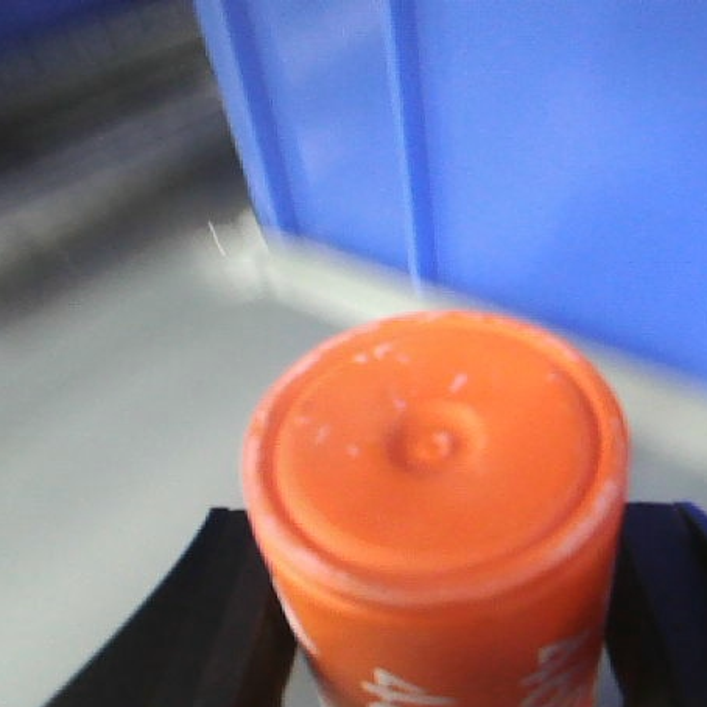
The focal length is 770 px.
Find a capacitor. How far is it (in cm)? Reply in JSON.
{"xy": [435, 469], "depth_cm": 8.1}
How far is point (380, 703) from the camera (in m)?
0.085
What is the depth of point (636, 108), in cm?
18.2
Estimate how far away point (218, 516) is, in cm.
10.2
